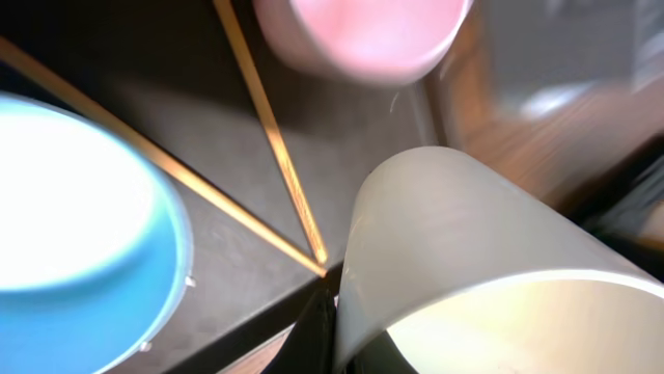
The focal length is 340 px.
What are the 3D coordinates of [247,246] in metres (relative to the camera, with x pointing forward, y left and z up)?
(0.205, 0.053, -0.036)

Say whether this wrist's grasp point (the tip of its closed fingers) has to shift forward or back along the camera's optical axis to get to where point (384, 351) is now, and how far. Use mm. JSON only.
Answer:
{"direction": "back", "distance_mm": 35}

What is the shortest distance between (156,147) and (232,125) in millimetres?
40

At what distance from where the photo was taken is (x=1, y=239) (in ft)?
0.49

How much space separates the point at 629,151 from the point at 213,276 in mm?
435

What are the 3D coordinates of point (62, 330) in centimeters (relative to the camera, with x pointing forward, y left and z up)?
(15.5, 12.6, -6.7)

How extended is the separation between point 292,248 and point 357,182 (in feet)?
0.20

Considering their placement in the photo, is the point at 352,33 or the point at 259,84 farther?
the point at 259,84

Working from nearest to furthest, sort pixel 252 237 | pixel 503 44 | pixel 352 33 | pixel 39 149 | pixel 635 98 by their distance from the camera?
pixel 352 33
pixel 39 149
pixel 252 237
pixel 503 44
pixel 635 98

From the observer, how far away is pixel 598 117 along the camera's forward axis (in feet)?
1.06

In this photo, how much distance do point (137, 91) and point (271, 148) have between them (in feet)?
0.23

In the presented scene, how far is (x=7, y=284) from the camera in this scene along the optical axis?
15.5cm

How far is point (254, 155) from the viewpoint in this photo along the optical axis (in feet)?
0.63

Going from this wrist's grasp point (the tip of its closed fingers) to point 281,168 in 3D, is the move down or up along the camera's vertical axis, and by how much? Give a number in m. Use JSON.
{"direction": "up", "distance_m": 0.045}

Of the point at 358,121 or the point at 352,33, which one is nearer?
the point at 352,33

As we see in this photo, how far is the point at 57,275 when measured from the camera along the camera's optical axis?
16.4cm

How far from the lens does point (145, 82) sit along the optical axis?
0.526 feet

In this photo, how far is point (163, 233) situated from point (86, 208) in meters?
0.04

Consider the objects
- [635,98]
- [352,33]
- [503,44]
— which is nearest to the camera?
[352,33]

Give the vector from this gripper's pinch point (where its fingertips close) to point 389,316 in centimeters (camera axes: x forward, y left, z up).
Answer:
(-3.6, -1.1, 1.1)

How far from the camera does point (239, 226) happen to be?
0.653 ft

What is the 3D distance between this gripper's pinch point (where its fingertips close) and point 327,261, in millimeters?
137

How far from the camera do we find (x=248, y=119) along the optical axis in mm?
185

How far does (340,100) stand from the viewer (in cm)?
20.5

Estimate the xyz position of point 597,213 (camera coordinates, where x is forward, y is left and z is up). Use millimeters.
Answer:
(337, -265, -26)

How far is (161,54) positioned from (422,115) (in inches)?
6.36

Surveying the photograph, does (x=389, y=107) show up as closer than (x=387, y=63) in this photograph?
No
